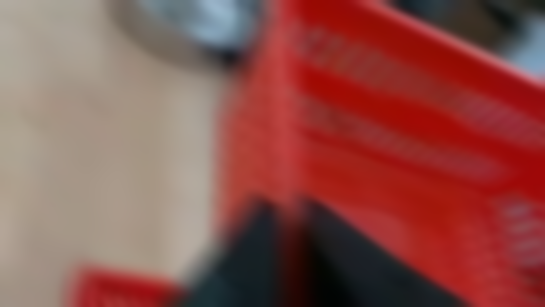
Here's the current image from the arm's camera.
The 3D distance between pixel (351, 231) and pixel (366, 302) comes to 24mm.
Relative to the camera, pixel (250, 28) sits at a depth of 522mm.
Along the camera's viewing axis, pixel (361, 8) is 159mm out.
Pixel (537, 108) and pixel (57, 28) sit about 339mm from each other.
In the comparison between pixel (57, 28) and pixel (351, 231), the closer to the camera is pixel (351, 231).
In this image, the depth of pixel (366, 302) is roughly 66mm.
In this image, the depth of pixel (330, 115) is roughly 191mm.
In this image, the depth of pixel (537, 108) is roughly 200mm.
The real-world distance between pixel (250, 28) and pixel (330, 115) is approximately 351mm.
